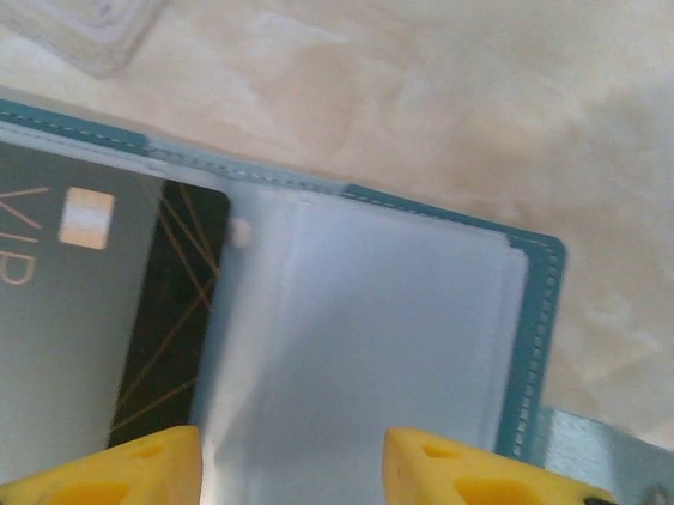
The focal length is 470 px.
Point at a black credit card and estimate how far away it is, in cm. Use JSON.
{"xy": [68, 273], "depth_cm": 9.0}
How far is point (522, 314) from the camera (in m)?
0.116
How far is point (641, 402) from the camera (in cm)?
12.4
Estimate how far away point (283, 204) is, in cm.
9.8
